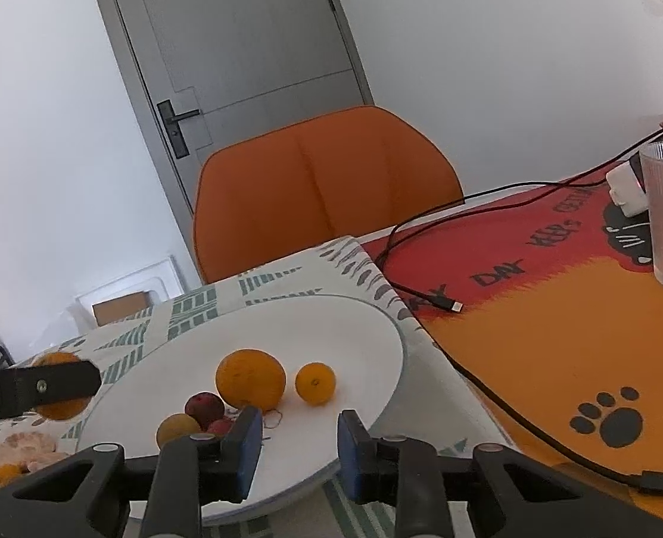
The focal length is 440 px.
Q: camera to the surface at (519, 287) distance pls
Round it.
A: 34 centimeters.
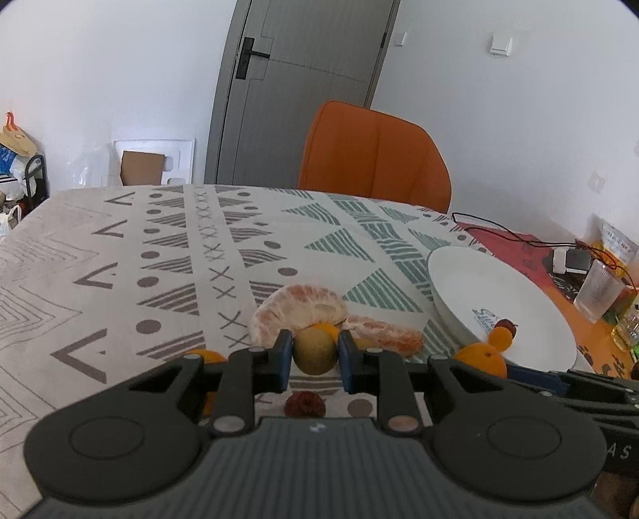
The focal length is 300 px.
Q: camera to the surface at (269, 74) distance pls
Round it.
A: 129 centimeters.
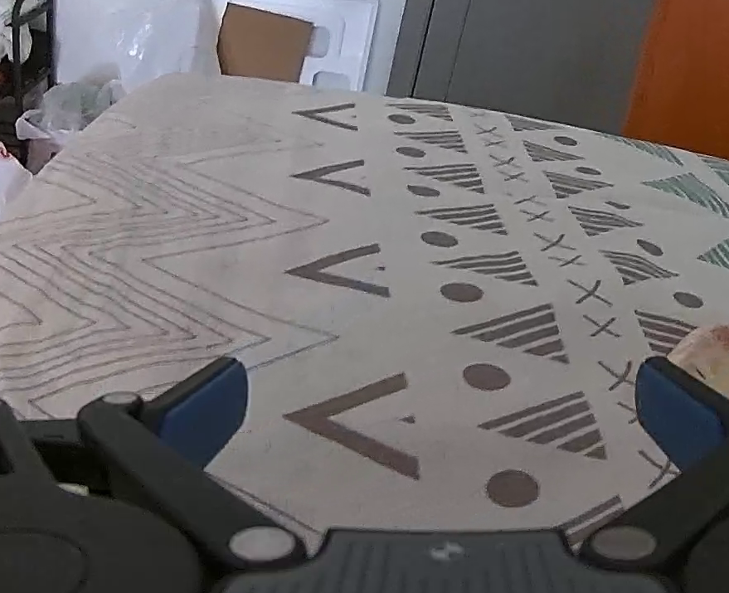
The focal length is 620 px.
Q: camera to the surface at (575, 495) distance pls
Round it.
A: 19 centimeters.
